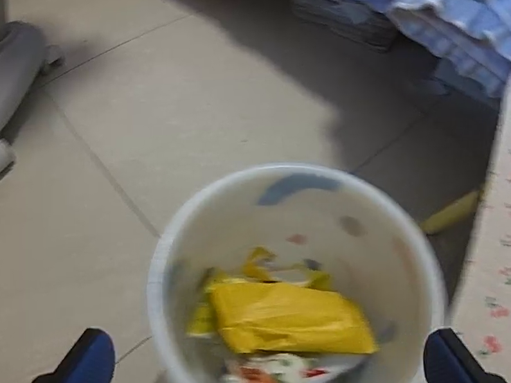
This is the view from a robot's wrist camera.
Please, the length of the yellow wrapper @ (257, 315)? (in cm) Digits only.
11.5
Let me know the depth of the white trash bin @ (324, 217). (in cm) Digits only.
30.8
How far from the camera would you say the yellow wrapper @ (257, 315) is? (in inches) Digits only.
11.2
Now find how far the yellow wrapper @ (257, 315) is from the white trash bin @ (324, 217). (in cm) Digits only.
9.2
